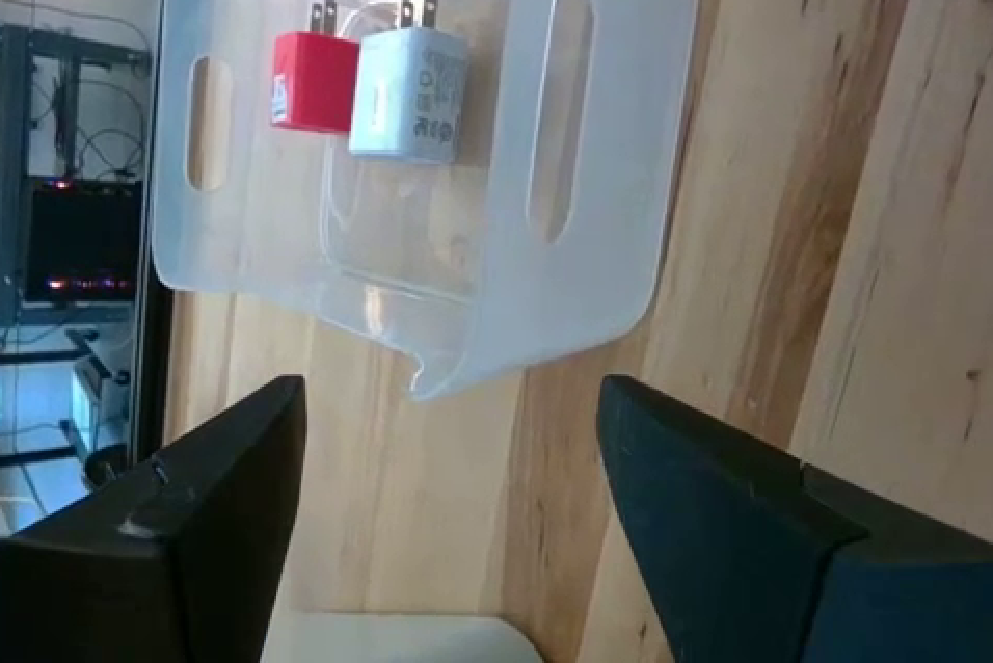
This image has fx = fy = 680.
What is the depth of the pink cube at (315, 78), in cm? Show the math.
Physical span ≈ 4.1 cm
Edges: (315, 32), (315, 131)
Span in the image = 131 - 32 = 99 px
Distance = focal length * physical span / span in the image = 680 * 4.1 / 99 = 28.2 cm
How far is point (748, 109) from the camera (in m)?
0.175
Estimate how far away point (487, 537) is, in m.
0.250
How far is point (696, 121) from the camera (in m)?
0.186
